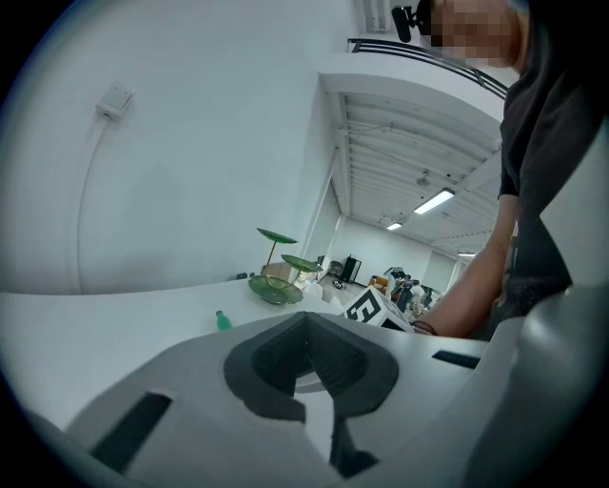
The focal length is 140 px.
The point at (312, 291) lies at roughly 2512 millimeters from the camera.
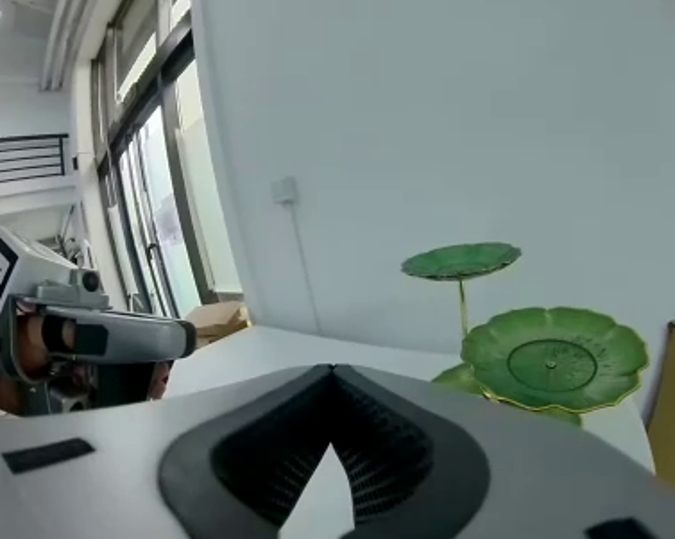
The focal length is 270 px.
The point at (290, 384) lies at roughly 96 millimeters from the camera.
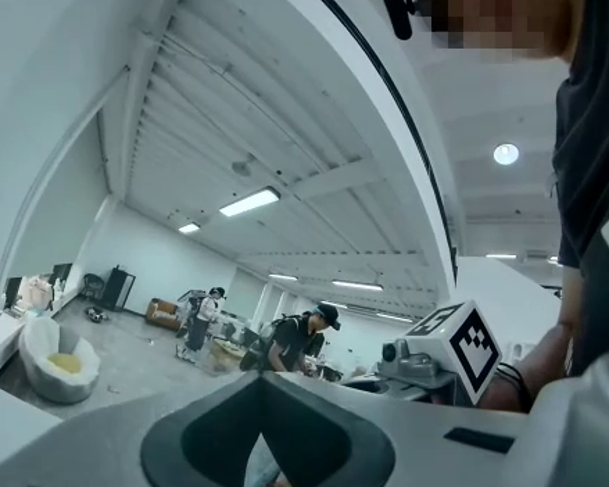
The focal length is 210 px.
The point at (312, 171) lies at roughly 2247 millimeters from the camera.
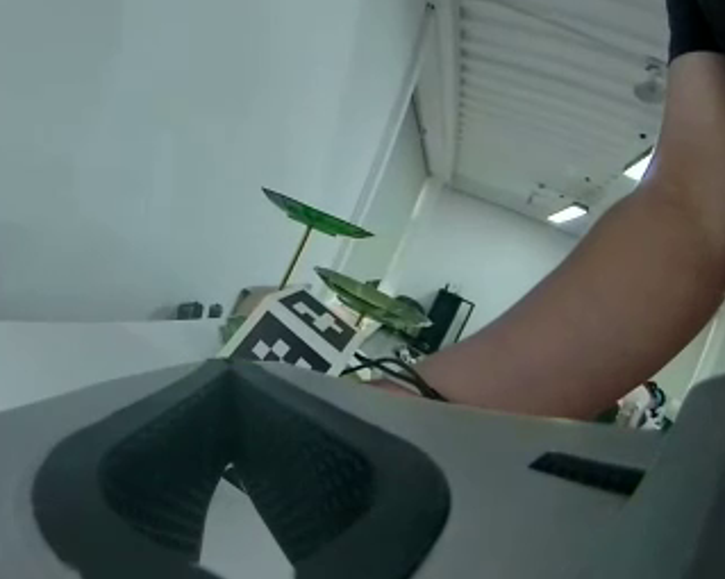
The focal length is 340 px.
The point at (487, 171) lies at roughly 4931 millimeters from the camera.
